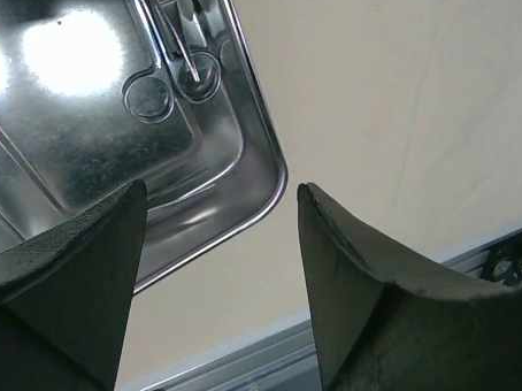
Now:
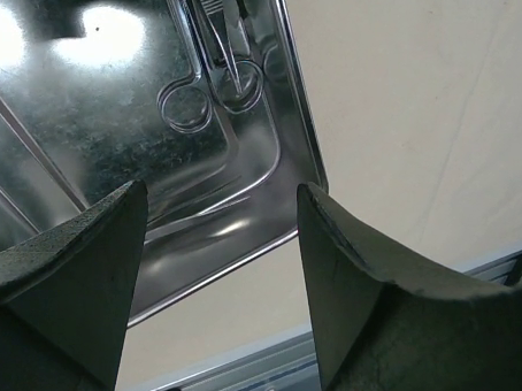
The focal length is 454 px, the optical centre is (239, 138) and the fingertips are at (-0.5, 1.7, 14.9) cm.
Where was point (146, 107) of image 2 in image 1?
[110, 98]
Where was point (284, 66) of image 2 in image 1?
[238, 58]
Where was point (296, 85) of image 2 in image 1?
[249, 77]
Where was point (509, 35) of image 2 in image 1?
[453, 26]
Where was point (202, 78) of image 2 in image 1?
[162, 69]
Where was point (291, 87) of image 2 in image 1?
[246, 79]
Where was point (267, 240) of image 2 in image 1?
[232, 225]
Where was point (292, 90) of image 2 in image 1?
[247, 82]
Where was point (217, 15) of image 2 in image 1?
[172, 10]
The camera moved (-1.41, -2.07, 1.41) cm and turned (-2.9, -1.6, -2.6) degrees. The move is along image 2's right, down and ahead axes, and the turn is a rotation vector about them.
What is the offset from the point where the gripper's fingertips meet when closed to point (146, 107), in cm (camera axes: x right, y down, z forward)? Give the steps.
Same point in image 1: (110, 98)
Lens distortion: small
Corrected for the turn = (110, 98) rotated by (2.9, 1.6, 2.6) degrees = (125, 70)
Parallax in y = 70 - 107 = -37 px
Pixels from centre = 70 - 138 = -68 px
Depth = (focal length × move down - pixels from centre × move ahead) / parallax = (454 × (-2.07) - (-68) × 1.41) / (-37) = (-939.78 - (-95.88)) / (-37) = -843.9 / (-37) = 22.8 cm
Right of the camera = (x - centre x) × depth / focal length = (146 - 239) × 22.8 / 454 = -4.7 cm
Down from the camera = (y - centre y) × depth / focal length = (107 - 138) × 22.8 / 454 = -1.6 cm
From the fingertips = (right, down, depth) - fingertips = (-4.7, -1.6, 22.8) - (-0.5, 1.7, 14.9) = (-4.2, -3.3, 7.9) cm
Would closing now pinch that exact spot? no
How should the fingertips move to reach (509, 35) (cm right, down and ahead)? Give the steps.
Same point in image 1: (453, 26)
Lens distortion: small
Corrected for the turn = (453, 26) rotated by (2.9, 1.6, 2.6) degrees = (477, 10)
Parallax in x = 477 - 509 = -32 px
Pixels from centre = 477 - 239 = 238 px
Depth = (focal length × move right - pixels from centre × move ahead) / parallax = (454 × (-1.41) - 238 × 1.41) / (-32) = (-640.14 - 335.58) / (-32) = -975.72 / (-32) = 30.5 cm
Right of the camera ≈ 18.5 cm
Down from the camera ≈ -7.0 cm
From the fingertips = (right, down, depth) - fingertips = (18.5, -7.0, 30.5) - (-0.5, 1.7, 14.9) = (19.0, -8.7, 15.6) cm
Would closing now pinch that exact spot? no
